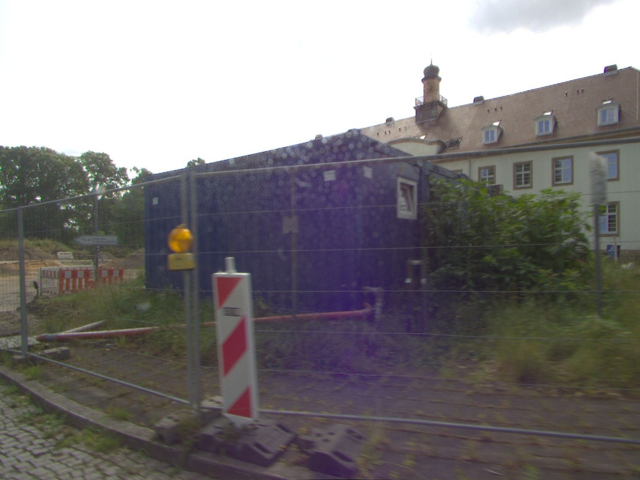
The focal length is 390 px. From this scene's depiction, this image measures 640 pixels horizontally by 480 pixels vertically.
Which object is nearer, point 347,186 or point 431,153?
point 431,153

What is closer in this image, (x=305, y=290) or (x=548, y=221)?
(x=305, y=290)

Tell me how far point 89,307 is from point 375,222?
586 centimetres

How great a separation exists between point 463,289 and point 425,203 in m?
1.81

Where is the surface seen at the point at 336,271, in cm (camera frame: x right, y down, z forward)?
(25, 47, 605)

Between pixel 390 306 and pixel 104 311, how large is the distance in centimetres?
514

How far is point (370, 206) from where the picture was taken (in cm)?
608

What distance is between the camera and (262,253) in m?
7.06

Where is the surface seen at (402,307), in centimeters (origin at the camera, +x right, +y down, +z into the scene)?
(132, 104, 618)

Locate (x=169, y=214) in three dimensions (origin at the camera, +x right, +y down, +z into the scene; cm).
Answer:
(-333, -55, 891)

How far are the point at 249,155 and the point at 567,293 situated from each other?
221 inches

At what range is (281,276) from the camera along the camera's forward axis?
265 inches

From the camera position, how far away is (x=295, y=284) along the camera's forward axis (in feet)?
17.6

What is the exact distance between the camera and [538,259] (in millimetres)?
6863

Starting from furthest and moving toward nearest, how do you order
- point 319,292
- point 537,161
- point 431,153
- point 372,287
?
point 537,161 > point 319,292 > point 372,287 > point 431,153

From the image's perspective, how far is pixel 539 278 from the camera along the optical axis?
5904 millimetres

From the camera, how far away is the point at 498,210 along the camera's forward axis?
7944 millimetres

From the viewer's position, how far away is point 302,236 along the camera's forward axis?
644 cm

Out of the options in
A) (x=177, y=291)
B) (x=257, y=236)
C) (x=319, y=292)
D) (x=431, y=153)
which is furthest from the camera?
(x=177, y=291)

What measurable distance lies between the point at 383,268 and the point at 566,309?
8.67 feet

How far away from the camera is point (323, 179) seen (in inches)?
244

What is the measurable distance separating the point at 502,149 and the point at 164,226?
26.5ft

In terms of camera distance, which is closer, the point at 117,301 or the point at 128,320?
the point at 128,320
